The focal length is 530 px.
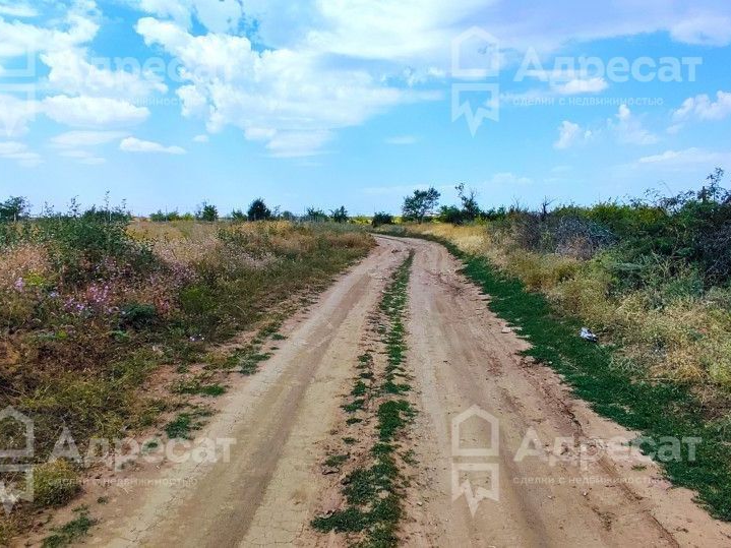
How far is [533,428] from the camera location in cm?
530

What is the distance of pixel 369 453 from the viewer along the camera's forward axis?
14.8 feet

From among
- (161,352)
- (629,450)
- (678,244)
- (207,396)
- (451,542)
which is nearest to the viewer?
(451,542)

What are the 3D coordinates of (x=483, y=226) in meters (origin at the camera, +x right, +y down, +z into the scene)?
(6.79, -2.76, 30.86)

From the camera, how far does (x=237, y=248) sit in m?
14.6

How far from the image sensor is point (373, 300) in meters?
12.0

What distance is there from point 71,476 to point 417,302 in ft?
29.0

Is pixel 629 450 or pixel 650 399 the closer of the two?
pixel 629 450

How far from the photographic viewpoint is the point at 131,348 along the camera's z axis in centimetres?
680

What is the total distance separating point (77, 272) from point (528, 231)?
1491cm

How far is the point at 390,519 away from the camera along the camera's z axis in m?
3.61

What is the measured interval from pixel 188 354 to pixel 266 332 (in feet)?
5.41

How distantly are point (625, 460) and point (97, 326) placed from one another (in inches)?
241

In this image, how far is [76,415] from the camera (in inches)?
192

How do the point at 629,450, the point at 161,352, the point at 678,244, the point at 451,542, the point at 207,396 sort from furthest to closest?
the point at 678,244, the point at 161,352, the point at 207,396, the point at 629,450, the point at 451,542

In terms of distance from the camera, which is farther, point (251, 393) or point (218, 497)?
point (251, 393)

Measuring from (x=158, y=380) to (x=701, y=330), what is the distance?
6.92 m

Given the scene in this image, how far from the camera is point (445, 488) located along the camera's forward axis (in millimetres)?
4090

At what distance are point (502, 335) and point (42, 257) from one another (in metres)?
7.46

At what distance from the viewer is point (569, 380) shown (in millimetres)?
6748

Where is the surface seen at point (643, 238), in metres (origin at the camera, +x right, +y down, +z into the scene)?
(5.44, -0.70, 10.59)

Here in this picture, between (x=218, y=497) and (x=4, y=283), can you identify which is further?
(x=4, y=283)

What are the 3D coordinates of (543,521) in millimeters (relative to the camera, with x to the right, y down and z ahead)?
(1236, 1722, 3732)
